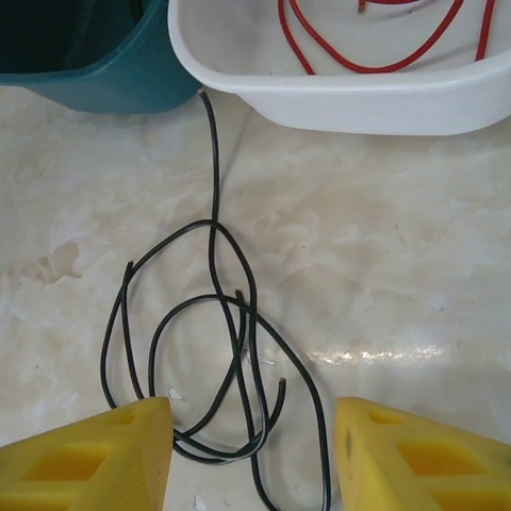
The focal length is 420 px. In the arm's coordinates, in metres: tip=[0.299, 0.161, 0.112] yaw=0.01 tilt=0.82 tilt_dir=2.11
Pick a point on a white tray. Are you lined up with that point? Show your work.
White tray: at (230, 43)
Where the gripper would land if it went straight down: (363, 388)
Error right in the picture ≈ -0.047 m
Error up in the picture ≈ 0.169 m
Picture right, in the arm's axes = (cos(yaw), sin(yaw)) = (cos(0.01), sin(0.01)) = (1.000, 0.010)
Picture up, in the arm's axes = (-sin(yaw), cos(yaw)) = (-0.010, 1.000)
Move = error right × picture right + error up × picture up = -0.047 × (1.000, 0.010) + 0.169 × (-0.010, 1.000) = (-0.049, 0.169) m
Target = tip + move = (0.299, 0.161) + (-0.049, 0.169) = (0.250, 0.330) m
Distance to move = √((-0.049)² + 0.169²) = 0.176 m
Lined up (within 0.02 m)? 0.176 ≥ 0.02, so no
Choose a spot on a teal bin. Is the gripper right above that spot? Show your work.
Teal bin: at (45, 52)
Where the gripper would land if it went straight down: (363, 388)
Error right in the picture ≈ -0.201 m
Error up in the picture ≈ 0.226 m
Picture right, in the arm's axes = (cos(yaw), sin(yaw)) = (cos(0.01), sin(0.01)) = (1.000, 0.010)
Picture up, in the arm's axes = (-sin(yaw), cos(yaw)) = (-0.010, 1.000)
Move = error right × picture right + error up × picture up = -0.201 × (1.000, 0.010) + 0.226 × (-0.010, 1.000) = (-0.203, 0.224) m
Target = tip + move = (0.299, 0.161) + (-0.203, 0.224) = (0.096, 0.385) m
Distance to move = √((-0.203)² + 0.224²) = 0.302 m
Lined up (within 0.02 m)? 0.302 ≥ 0.02, so no
